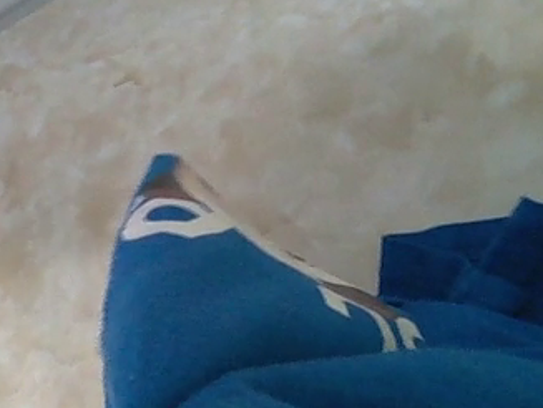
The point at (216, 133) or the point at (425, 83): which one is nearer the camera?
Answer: the point at (425, 83)
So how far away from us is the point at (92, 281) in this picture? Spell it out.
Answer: four hundred twenty-six millimetres
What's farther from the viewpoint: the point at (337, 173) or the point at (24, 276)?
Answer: the point at (24, 276)
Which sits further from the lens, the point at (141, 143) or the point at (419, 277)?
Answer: the point at (141, 143)
